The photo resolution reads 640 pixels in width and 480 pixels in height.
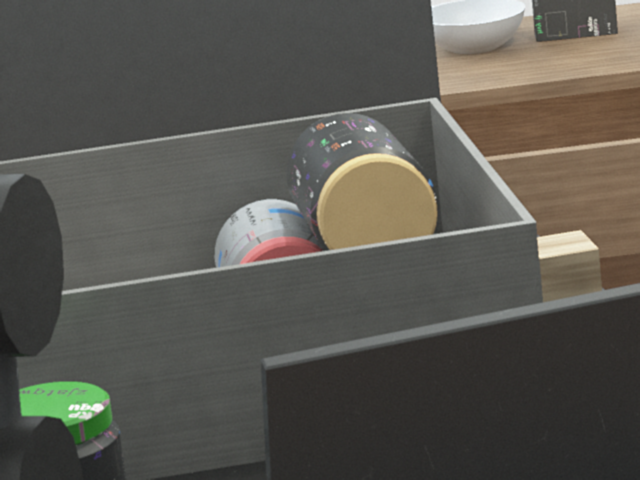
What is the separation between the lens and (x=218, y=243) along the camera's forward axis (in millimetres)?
1761

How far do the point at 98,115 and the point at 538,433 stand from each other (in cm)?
90.0

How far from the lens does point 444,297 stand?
1.527 meters

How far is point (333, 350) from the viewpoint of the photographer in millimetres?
1149

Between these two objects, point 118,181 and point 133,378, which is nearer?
point 133,378

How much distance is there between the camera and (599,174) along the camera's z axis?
2.625 metres

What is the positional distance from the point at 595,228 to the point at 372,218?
1055mm

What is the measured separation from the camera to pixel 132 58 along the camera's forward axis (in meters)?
2.039

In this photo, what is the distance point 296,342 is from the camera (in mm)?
1522

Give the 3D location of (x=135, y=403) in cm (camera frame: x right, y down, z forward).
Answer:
(-10.6, 9.4, 151.8)

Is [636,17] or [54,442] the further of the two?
[636,17]

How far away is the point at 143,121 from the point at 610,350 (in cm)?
91.5

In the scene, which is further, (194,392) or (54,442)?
(194,392)

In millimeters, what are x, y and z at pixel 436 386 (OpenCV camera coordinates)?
(52, 65, 1174)

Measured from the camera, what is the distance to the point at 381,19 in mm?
2082

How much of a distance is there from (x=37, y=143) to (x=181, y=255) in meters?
0.277

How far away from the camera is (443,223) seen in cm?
182.1
